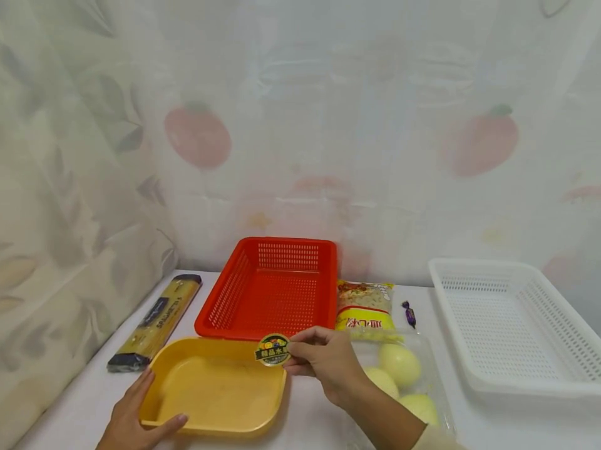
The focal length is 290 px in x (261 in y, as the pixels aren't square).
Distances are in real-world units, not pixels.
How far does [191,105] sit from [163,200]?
0.914 feet

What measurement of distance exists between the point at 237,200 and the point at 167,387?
0.470 m

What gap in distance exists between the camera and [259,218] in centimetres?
82.0

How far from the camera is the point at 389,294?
0.719 m

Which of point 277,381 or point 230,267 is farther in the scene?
point 230,267

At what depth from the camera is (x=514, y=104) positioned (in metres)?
0.535

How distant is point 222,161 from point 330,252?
37.3 cm

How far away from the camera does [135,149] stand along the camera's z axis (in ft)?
2.155

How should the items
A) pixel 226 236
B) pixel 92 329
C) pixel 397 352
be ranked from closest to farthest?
pixel 397 352
pixel 92 329
pixel 226 236

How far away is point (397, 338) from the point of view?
0.612 metres

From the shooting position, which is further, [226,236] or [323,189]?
[226,236]

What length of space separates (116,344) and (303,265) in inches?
18.74

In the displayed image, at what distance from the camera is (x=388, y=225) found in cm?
73.7

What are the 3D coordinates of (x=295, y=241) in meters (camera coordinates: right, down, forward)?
(-0.014, 0.052, 0.835)

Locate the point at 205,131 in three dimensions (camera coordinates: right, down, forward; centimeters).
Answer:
(-21.1, -23.4, 67.8)

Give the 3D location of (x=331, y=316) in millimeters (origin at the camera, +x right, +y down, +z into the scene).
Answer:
(62, 201, 579)

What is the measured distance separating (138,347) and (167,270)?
10.95 inches

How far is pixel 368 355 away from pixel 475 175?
0.483 m

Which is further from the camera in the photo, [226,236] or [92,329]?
[226,236]

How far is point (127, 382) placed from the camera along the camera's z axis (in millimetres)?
616

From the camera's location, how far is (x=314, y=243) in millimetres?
828

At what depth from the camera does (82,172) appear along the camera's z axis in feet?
1.899

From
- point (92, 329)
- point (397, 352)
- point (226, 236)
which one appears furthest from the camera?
point (226, 236)
